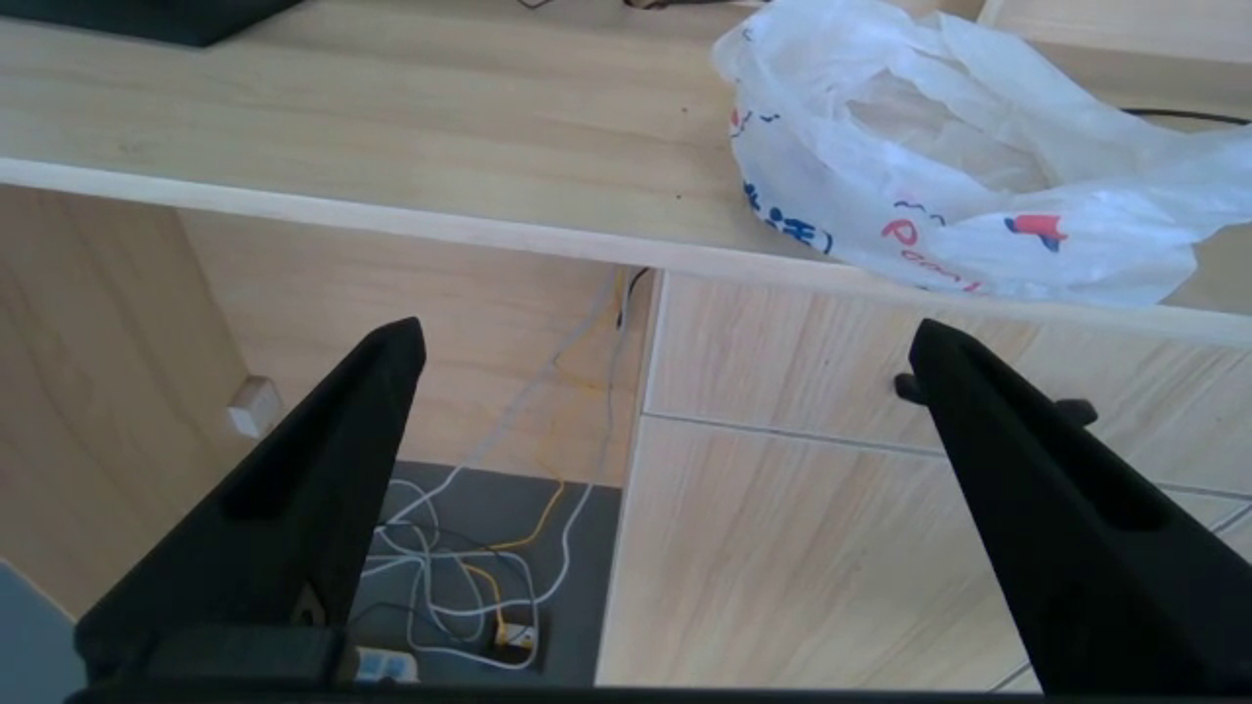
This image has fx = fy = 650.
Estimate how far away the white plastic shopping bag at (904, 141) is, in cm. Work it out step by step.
Actual span ≈ 25.2 cm
Edges: (736, 85), (1202, 240)
Span in the image = √((1202 − 736)² + (240 − 85)²) = 491 px
Depth = focal length × actual span ÷ span in the image = 650 × 25.2 ÷ 491 = 33.4 cm
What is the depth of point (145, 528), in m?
1.051
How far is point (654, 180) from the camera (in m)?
0.428
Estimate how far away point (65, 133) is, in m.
0.412
